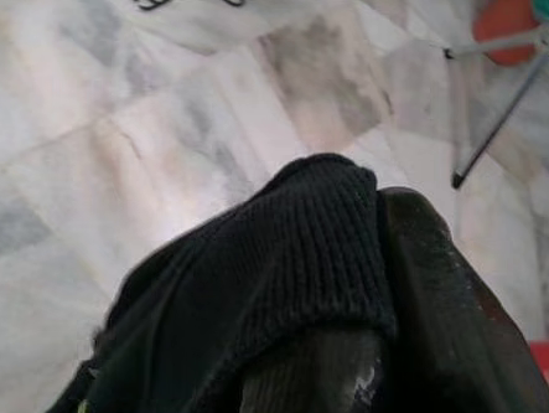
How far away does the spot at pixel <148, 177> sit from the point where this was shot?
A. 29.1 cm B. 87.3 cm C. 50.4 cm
B. 87.3 cm
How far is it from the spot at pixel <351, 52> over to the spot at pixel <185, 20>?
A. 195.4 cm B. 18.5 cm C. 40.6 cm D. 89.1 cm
C. 40.6 cm
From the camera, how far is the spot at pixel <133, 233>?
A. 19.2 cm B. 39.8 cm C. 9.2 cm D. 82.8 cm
D. 82.8 cm
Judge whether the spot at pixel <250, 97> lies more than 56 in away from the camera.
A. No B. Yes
A. No
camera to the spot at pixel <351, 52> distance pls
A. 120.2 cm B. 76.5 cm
A. 120.2 cm
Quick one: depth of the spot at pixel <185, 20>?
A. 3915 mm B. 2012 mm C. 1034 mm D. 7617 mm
C. 1034 mm
